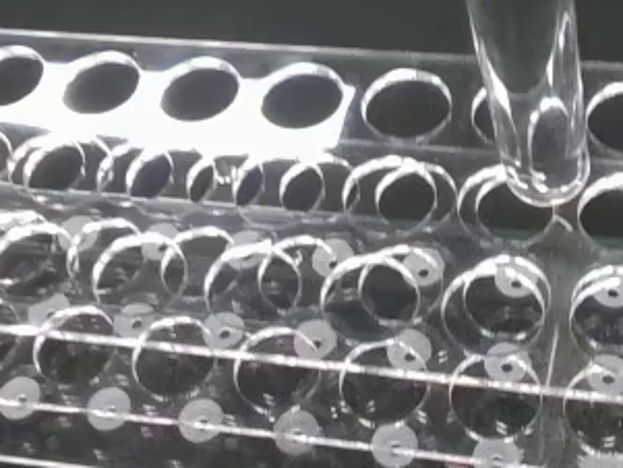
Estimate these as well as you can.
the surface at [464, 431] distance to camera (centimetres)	28.2
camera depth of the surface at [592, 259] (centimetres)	26.8
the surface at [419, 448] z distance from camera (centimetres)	28.7
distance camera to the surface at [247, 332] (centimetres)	28.3
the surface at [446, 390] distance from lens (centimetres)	28.8
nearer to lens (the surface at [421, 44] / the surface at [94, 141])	surface at [94, 141]
